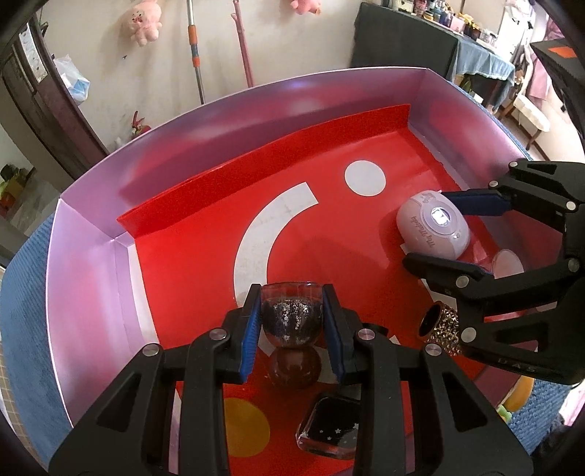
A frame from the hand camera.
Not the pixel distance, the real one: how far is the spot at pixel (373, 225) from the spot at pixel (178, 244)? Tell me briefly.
They're about 13.5cm apart.
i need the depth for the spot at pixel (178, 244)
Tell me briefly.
Its depth is about 14.4cm.
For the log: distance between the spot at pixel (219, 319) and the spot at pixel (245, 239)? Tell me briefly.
Estimated: 5.3cm.
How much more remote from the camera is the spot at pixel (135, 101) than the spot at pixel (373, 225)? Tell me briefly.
Around 64.2cm deeper.
